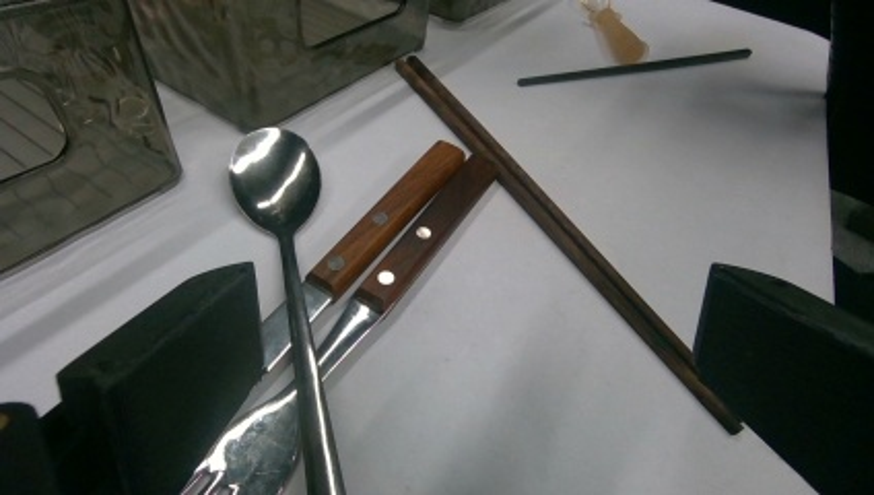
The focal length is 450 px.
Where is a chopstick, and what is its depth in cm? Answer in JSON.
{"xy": [627, 302], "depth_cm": 17.5}
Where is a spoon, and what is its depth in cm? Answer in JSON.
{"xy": [275, 166], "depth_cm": 18.5}
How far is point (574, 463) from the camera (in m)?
0.13
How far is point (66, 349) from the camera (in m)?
0.14
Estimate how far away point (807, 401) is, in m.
0.06
